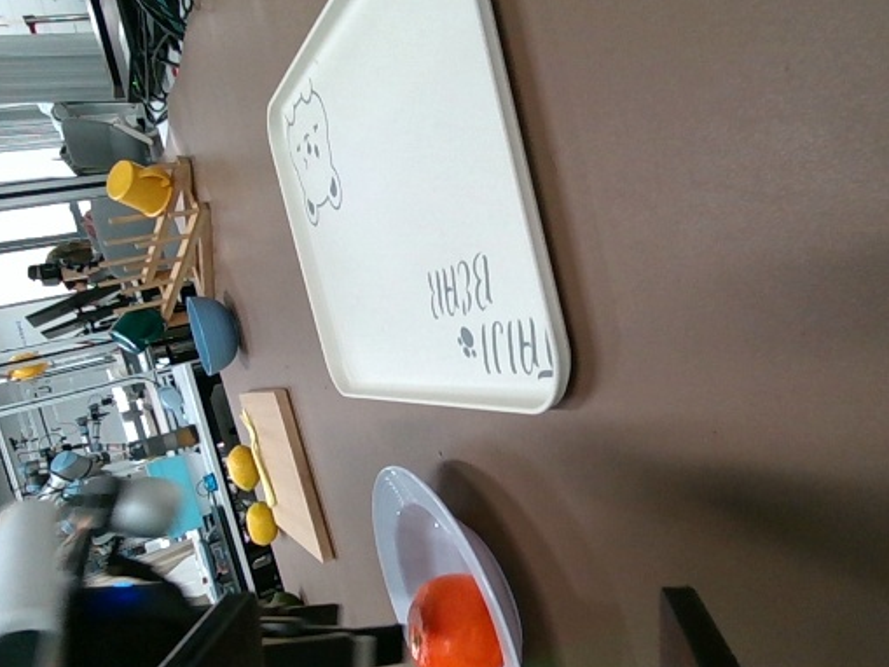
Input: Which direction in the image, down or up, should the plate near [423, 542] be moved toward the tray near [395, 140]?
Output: up
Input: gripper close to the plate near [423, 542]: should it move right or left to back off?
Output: right
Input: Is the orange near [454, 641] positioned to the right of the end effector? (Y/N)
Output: N
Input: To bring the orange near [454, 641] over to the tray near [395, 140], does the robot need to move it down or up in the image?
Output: up
